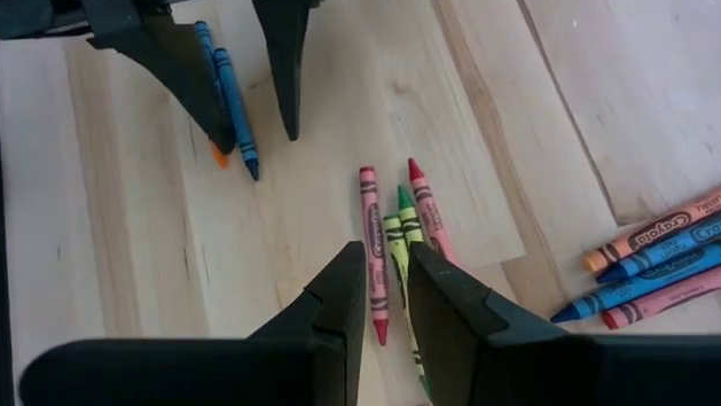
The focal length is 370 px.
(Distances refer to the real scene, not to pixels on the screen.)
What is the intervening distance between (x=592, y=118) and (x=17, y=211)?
14.30 inches

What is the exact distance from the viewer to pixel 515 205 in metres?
0.19

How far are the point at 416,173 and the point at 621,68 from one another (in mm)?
118

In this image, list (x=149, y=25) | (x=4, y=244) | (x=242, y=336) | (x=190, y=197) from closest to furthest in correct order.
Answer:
(x=149, y=25) < (x=242, y=336) < (x=190, y=197) < (x=4, y=244)

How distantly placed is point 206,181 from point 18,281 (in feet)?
0.48

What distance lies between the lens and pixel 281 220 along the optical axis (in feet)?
0.70

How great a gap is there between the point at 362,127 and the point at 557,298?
0.13 meters

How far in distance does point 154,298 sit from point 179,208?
0.182 feet

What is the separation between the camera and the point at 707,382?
37 mm

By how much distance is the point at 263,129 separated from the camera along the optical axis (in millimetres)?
226

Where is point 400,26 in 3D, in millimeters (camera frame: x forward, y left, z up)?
(220, -24, 104)

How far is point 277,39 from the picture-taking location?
0.567 ft

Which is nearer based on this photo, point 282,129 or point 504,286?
point 504,286

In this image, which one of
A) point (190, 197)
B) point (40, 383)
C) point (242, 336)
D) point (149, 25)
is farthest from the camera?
point (190, 197)

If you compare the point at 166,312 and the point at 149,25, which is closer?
the point at 149,25

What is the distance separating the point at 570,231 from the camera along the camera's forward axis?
0.18 meters

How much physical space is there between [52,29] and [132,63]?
0.346 feet

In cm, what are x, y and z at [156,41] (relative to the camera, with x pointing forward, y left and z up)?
(16.8, 9.3, 7.3)

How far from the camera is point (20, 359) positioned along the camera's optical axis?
23.2 cm

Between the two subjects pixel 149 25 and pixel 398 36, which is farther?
pixel 398 36

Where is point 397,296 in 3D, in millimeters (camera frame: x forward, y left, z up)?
(190, -19, -47)

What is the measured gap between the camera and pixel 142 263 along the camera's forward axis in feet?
0.74

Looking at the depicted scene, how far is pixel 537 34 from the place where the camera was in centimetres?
20.2
